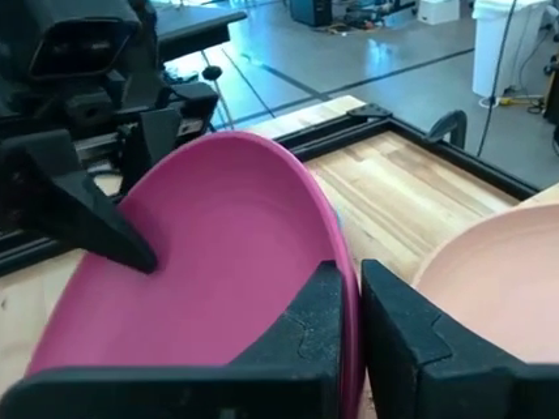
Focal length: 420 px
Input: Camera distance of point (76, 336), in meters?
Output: 0.201 m
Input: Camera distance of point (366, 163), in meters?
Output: 0.662 m
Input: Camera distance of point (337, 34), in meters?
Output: 4.194 m
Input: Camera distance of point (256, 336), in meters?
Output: 0.147 m
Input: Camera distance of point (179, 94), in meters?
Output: 0.263 m
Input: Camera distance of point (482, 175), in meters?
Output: 0.594 m
